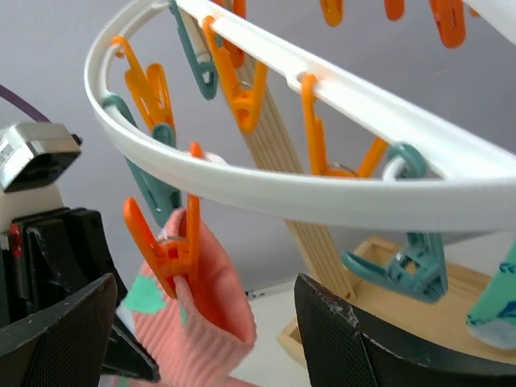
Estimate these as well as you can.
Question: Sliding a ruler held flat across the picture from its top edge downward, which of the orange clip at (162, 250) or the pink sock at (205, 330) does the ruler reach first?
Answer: the orange clip

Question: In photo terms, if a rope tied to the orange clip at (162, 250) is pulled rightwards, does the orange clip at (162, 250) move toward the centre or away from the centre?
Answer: toward the centre

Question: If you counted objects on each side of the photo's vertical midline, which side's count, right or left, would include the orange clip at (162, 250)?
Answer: left

